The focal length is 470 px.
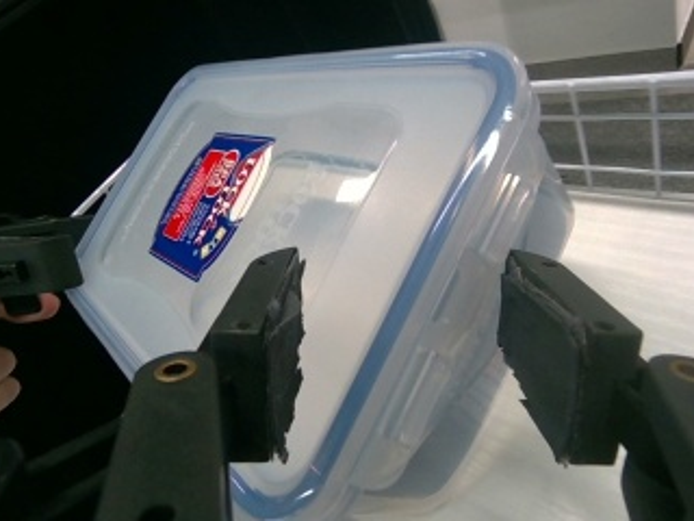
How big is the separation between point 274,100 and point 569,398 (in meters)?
0.208

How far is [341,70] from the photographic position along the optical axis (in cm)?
21.4

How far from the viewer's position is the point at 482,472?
142 mm

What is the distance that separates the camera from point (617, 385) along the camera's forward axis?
0.239 ft

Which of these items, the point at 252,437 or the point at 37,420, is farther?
the point at 37,420

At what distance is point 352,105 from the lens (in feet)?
0.672

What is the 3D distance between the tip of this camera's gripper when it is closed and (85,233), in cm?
21.7

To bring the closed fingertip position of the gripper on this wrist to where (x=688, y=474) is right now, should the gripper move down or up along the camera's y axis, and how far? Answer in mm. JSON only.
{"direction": "down", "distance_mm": 19}

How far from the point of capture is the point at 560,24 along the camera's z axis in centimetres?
146.8

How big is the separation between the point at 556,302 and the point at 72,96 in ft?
4.070

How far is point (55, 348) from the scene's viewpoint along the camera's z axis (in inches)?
44.71

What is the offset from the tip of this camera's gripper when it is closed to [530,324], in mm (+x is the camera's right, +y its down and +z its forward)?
(23, 6, -23)

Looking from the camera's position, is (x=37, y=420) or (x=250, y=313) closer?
(x=250, y=313)

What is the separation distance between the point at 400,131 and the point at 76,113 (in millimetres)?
1136

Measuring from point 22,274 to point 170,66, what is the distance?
1.148 m

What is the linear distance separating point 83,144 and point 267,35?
1.895 ft

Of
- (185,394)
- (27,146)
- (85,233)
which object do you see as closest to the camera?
(185,394)

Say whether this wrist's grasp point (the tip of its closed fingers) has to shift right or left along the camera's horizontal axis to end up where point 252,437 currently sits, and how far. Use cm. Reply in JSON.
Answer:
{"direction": "left", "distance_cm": 2.8}

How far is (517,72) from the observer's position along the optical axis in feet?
0.438

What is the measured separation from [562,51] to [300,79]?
1.620 m

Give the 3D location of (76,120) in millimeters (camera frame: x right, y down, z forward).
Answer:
(-613, -319, 1086)

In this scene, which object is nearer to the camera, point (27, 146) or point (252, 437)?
point (252, 437)

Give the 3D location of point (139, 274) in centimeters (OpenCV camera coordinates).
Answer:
(-10.5, 0.7, 24.3)

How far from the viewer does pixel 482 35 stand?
1.653 meters

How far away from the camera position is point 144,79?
1161 mm

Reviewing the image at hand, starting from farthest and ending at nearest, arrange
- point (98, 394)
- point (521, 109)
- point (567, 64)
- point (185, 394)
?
point (567, 64) > point (98, 394) > point (521, 109) > point (185, 394)

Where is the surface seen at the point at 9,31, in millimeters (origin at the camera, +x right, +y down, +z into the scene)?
(-684, -465, 972)
